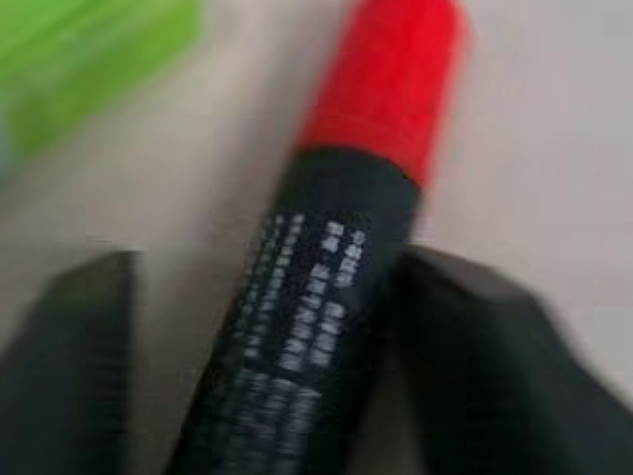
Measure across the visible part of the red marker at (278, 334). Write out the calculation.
Real size ≈ 1.6 cm
Edges: (229, 315), (367, 370)
Size in pixels = √((367 - 229)² + (370 - 315)²) = 149 px
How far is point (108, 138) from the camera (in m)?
0.11
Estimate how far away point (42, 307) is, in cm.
7.3
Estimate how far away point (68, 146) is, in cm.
11.2
